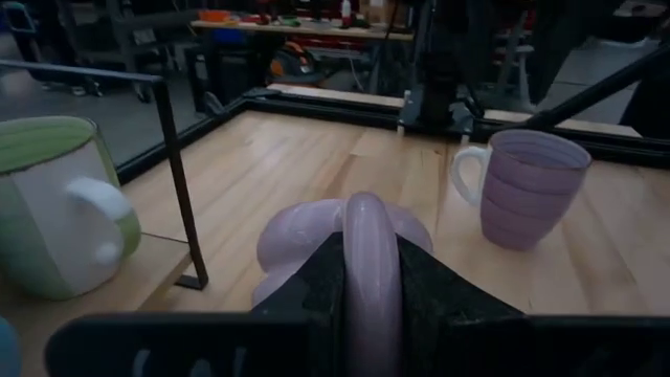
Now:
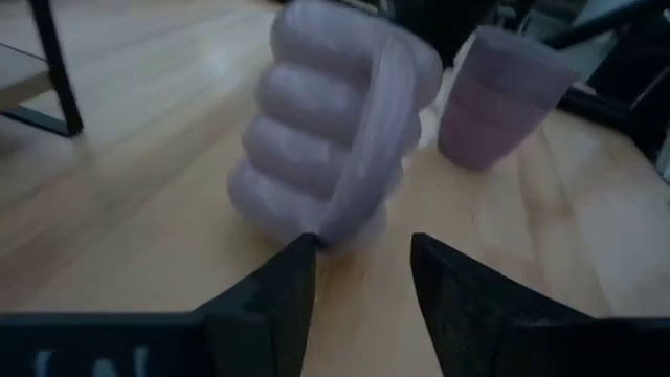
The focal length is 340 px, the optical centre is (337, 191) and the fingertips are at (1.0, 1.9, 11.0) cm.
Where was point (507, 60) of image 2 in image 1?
[524, 165]
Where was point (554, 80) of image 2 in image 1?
[571, 175]
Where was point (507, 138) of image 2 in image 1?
[542, 223]
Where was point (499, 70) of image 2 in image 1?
[520, 173]
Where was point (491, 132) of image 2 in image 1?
[526, 220]
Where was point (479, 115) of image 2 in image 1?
[512, 209]
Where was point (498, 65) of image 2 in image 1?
[517, 169]
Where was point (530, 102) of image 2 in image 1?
[554, 193]
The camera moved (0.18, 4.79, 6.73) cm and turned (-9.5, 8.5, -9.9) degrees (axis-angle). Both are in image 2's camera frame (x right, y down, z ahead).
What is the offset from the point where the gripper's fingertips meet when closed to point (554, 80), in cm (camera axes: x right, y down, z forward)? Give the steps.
Match in image 1: (571, 175)
Lens distortion: small
Corrected for the turn = (571, 175) rotated by (9.5, -8.5, 9.9) degrees = (509, 155)
Shift in y = 155 - 80 = 75 px
Pixels from centre = 155 - 191 = -36 px
Depth = (focal length · move down - pixels from centre · move ahead) / shift = (340 · 4.79 - (-36) · 6.73) / 75 = (1628.6 - (-242.28)) / 75 = 1870.88 / 75 = 24.9 cm
Right of the camera ≈ 16.1 cm
Down from the camera ≈ -8.3 cm
Offset = (right, down, depth) - fingertips = (16.1, -8.3, 24.9) - (1.0, 1.9, 11.0) = (15.1, -10.2, 13.9) cm
Between the fingers? no
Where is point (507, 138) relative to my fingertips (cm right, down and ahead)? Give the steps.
Match in image 1: (542, 223)
Lens distortion: small
Corrected for the turn = (542, 223) rotated by (9.5, -8.5, 9.9) degrees = (474, 194)
Shift in y = 194 - 138 = 56 px
Pixels from centre = 194 - 191 = 3 px
Depth = (focal length · move down - pixels from centre · move ahead) / shift = (340 · 4.79 - 3 · 6.73) / 56 = (1628.6 - 20.19) / 56 = 1608.41 / 56 = 28.7 cm
Right of the camera = (x - centre x) · depth / focal length = (507 - 337) · 28.7 / 340 = 14.3 cm
Down from the camera = (y - centre y) · depth / focal length = (138 - 191) · 28.7 / 340 = -4.5 cm
Offset = (right, down, depth) - fingertips = (14.3, -4.5, 28.7) - (1.0, 1.9, 11.0) = (13.3, -6.4, 17.7) cm
Between the fingers? no
